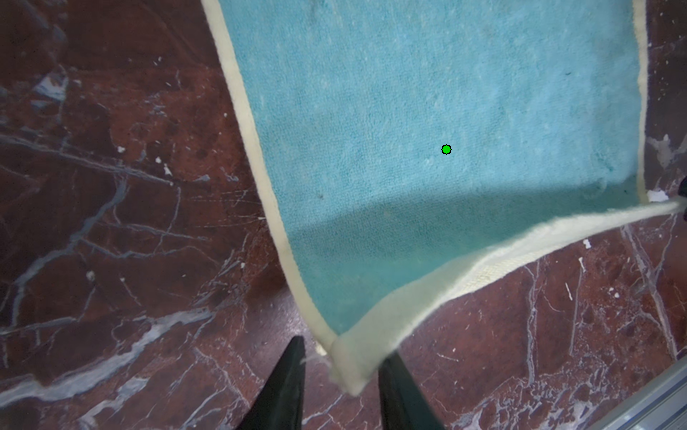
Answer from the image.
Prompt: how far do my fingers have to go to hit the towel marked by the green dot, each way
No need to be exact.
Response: Move the gripper 6 cm right, 6 cm up and 8 cm forward.

